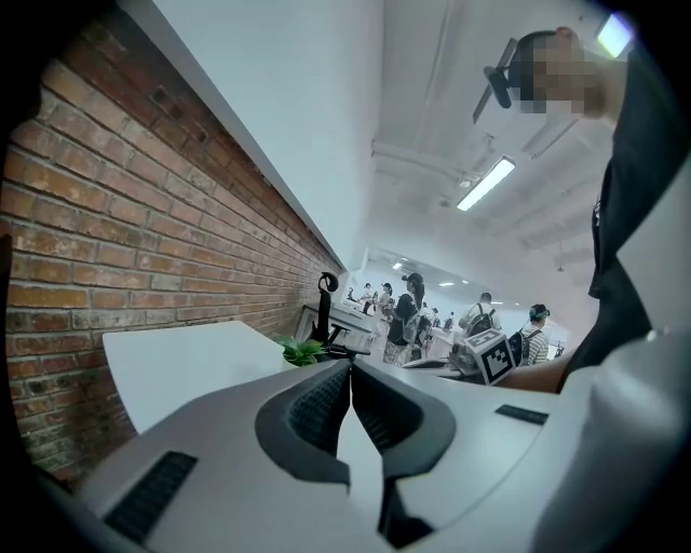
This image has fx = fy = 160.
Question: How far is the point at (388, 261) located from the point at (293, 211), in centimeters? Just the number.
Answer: 309.6

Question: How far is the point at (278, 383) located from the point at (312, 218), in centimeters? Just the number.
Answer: 106.4

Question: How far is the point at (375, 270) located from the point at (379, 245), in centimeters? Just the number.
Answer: 71.0

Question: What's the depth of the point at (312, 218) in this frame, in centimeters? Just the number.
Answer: 101.8

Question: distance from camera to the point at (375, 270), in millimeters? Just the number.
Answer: 3839

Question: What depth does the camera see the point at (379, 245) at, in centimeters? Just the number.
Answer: 333.3

